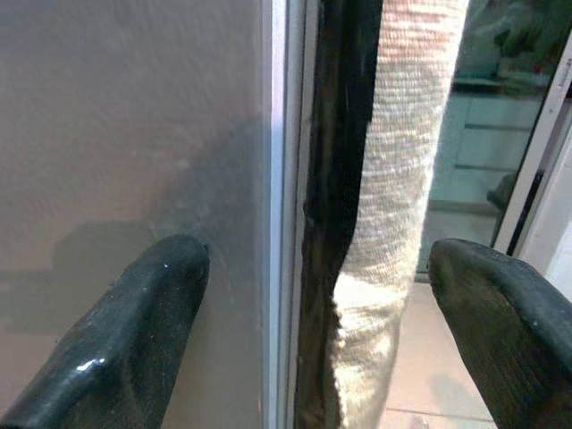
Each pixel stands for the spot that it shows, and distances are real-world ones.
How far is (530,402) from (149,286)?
0.237 ft

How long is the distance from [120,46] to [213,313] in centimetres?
7.6

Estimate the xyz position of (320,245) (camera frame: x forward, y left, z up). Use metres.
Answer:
(0.093, -0.008, -0.008)

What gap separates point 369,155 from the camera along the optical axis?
0.08 m

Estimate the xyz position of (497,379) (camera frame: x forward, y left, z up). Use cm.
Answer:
(7.2, -4.1, -3.3)

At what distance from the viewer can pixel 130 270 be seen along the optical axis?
0.08 m

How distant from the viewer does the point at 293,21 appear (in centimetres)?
7.7

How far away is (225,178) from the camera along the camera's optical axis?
94mm

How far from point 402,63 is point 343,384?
88 millimetres

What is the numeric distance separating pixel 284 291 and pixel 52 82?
8.2 centimetres

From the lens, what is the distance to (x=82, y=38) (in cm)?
8.1

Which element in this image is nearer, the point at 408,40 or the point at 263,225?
the point at 408,40

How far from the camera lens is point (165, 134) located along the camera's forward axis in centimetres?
9.0

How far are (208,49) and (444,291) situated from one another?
8.5 centimetres

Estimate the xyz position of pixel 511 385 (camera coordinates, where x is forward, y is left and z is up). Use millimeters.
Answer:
(67, -41, -32)

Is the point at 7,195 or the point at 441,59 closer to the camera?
the point at 441,59

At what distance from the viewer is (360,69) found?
0.242 feet

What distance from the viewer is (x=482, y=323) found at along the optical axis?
0.08m

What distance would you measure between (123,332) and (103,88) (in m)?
0.06

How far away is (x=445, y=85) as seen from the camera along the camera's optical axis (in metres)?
0.09
